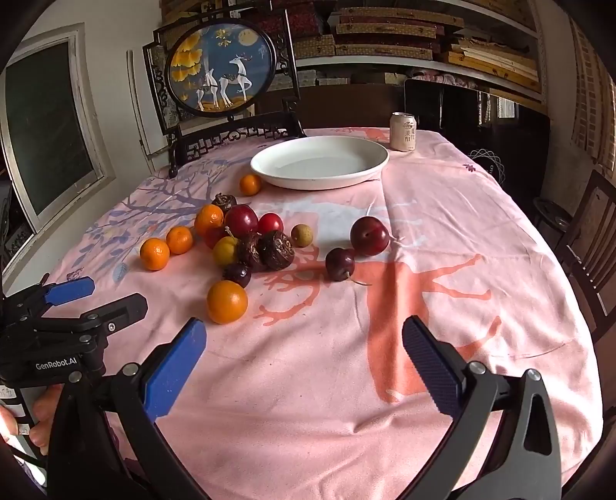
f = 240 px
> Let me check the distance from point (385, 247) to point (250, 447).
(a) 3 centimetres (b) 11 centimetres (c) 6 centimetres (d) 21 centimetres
(d) 21 centimetres
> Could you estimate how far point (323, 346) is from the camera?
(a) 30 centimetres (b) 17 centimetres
(b) 17 centimetres
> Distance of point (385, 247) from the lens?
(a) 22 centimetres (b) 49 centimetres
(a) 22 centimetres
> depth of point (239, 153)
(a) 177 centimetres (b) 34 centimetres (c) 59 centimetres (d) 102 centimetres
(c) 59 centimetres
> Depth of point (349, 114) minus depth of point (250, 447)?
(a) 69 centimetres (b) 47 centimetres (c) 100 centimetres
(c) 100 centimetres
